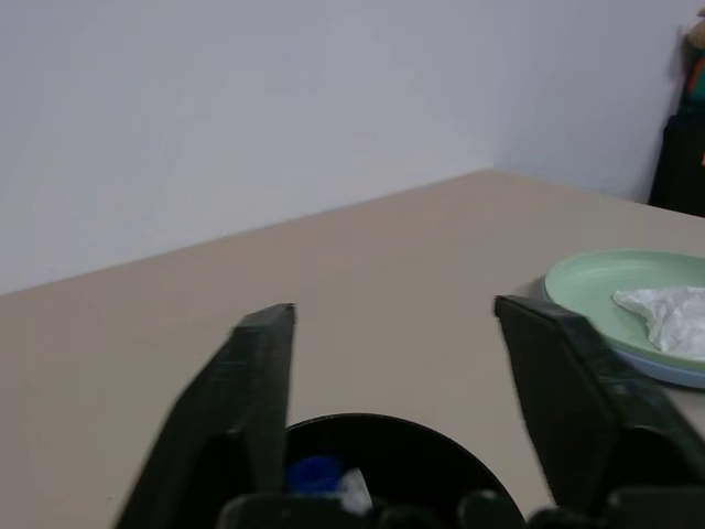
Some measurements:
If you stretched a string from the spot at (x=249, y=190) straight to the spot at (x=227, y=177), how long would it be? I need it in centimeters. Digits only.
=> 3.7
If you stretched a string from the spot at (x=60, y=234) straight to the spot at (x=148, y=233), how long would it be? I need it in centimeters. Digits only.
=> 9.4
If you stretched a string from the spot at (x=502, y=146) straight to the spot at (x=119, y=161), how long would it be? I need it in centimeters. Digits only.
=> 66.9
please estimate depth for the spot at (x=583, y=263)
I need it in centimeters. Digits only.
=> 42.5
